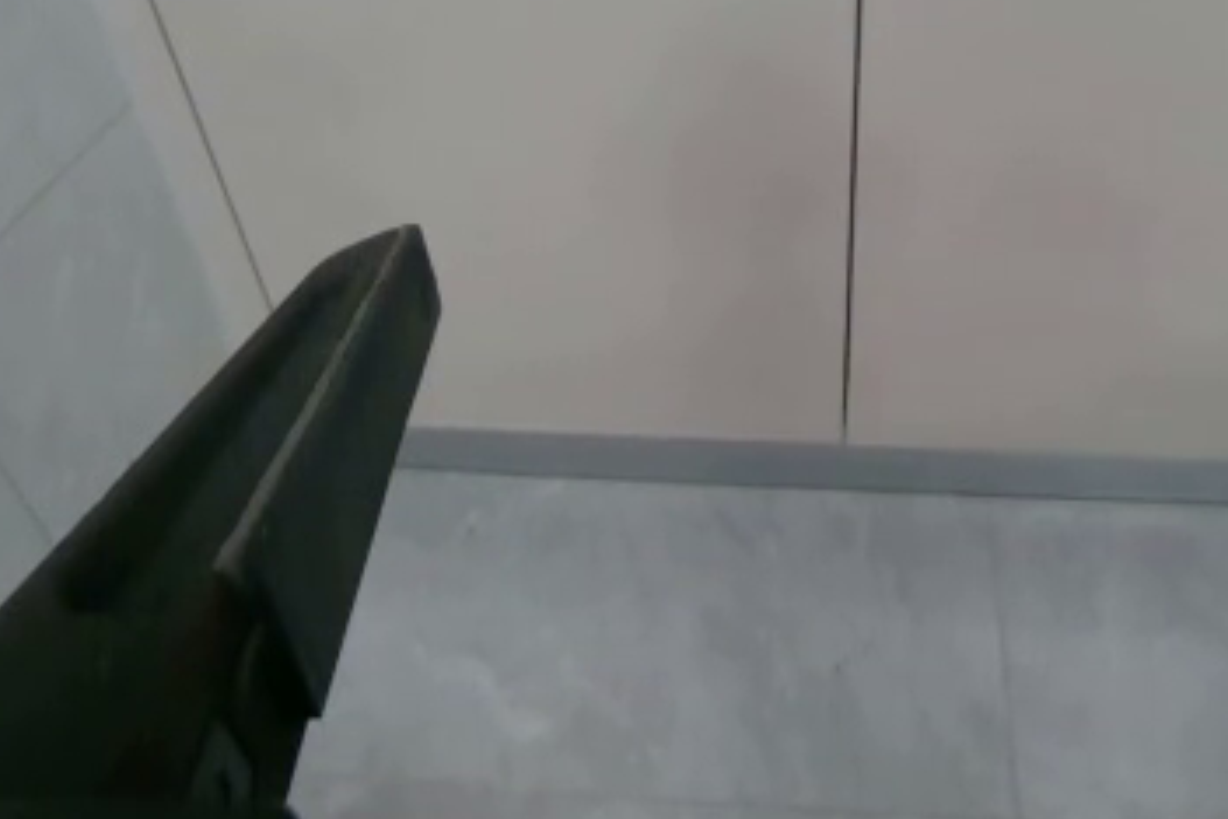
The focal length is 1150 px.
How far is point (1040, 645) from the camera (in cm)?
89.0
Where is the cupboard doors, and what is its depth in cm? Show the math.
Pixel: (502, 50)
Opposite edges: (180, 52), (851, 52)
Span in the image = 851 - 180 = 671 px
Actual span ≈ 39.2 cm
Depth = focal length × actual span / span in the image = 1150 × 39.2 / 671 = 67.2 cm
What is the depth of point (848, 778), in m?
0.816
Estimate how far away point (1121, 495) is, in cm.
98.0
